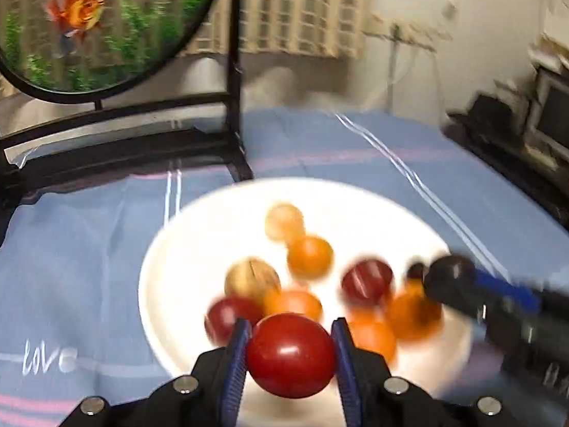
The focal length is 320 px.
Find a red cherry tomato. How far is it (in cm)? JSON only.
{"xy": [290, 353], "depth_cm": 9.5}
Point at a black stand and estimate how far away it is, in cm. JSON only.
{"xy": [191, 147], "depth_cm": 37.3}
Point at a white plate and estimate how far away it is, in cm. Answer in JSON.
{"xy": [188, 258], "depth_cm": 25.1}
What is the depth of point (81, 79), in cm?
26.8
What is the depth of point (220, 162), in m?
0.422
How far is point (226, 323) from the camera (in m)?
0.179
